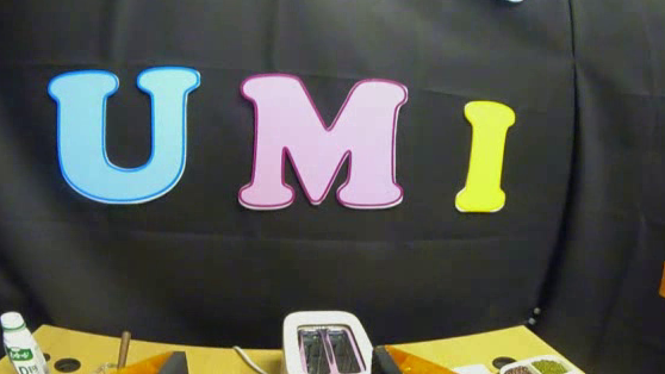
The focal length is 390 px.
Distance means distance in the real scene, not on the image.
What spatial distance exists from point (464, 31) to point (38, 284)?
4.028 feet

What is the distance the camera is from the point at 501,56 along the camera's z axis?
0.87 meters

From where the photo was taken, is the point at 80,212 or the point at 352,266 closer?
the point at 80,212

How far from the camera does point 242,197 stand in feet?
2.53

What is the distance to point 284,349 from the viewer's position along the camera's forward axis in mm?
489

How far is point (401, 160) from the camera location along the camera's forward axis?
84.3 centimetres

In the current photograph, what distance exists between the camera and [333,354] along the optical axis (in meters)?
0.49

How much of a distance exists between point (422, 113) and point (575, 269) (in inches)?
28.01

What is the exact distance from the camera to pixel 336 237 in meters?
0.83

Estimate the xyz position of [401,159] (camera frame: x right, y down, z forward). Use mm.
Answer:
(155, -70, 843)

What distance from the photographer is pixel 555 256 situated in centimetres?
97.6

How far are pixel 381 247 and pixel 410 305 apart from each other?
0.19 meters

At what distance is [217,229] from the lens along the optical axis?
76.7 centimetres

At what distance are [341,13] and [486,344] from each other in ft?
2.95

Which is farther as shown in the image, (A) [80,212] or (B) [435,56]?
(B) [435,56]

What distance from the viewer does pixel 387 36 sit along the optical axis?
80.4cm

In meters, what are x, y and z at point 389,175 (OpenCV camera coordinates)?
(0.126, -0.028, 0.833)

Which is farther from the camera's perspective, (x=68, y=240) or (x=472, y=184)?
(x=472, y=184)

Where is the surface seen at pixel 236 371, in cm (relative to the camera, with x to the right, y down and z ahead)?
(-16.9, 39.7, 62.6)

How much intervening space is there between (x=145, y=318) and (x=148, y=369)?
2.497 ft

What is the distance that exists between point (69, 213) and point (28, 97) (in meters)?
0.31
